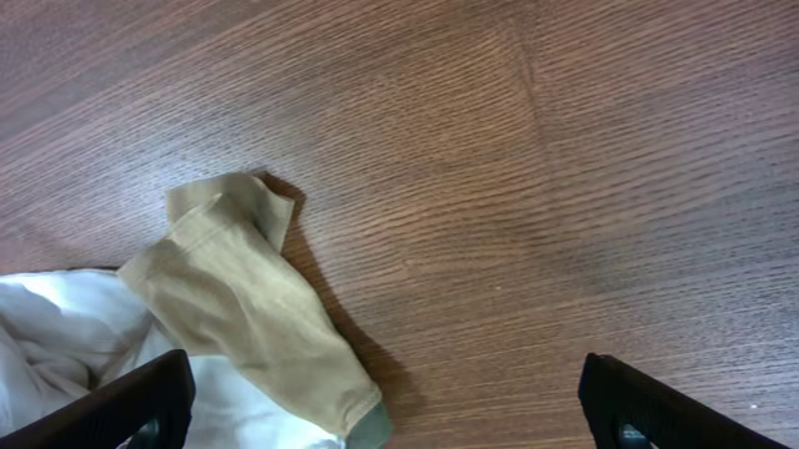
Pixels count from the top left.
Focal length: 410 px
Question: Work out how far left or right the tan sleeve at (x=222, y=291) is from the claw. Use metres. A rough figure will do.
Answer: Left by 0.09 metres.

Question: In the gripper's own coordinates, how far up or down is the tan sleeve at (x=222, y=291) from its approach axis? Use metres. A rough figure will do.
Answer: Down by 0.05 metres.

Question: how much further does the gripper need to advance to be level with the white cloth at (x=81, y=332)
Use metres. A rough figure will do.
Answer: 0.12 metres.

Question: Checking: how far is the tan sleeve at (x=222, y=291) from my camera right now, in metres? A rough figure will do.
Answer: 0.21 metres.

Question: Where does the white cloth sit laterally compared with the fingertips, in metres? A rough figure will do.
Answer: Left by 0.19 metres.

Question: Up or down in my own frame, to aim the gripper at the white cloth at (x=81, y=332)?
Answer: Down.

